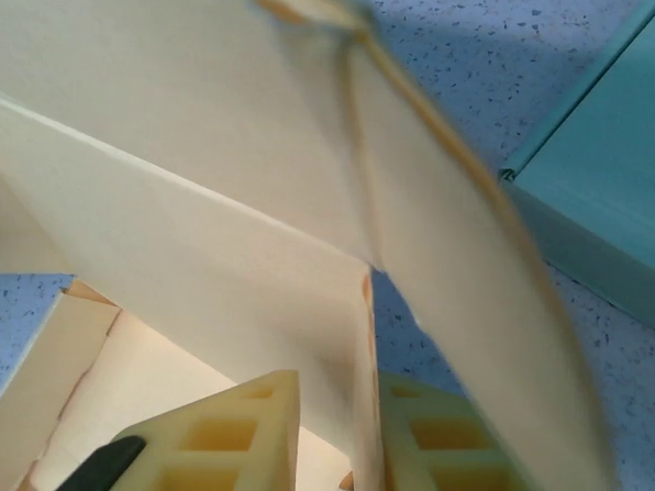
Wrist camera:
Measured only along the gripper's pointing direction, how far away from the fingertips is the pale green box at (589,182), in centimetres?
6.5 centimetres

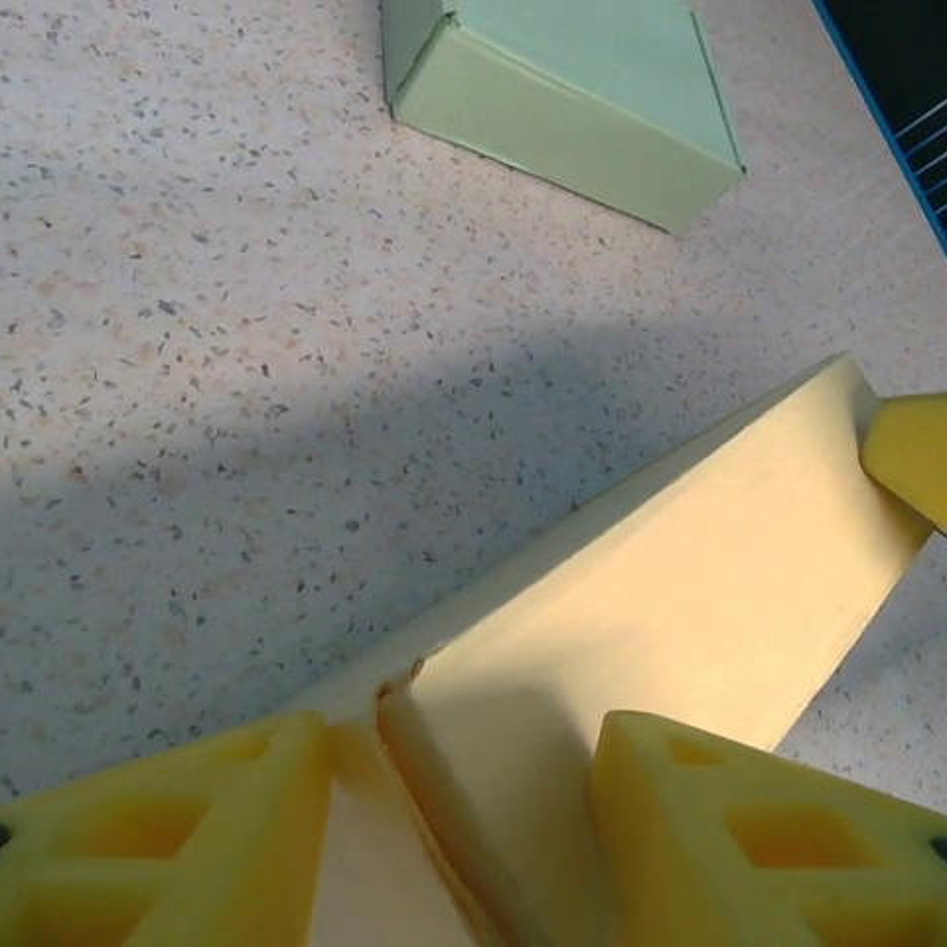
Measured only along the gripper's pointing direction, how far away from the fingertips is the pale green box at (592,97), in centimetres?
24.4 centimetres

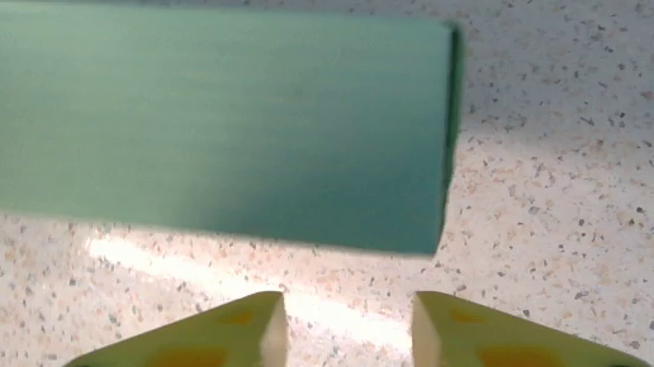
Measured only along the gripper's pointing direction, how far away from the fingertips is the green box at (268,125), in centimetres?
0.9 centimetres

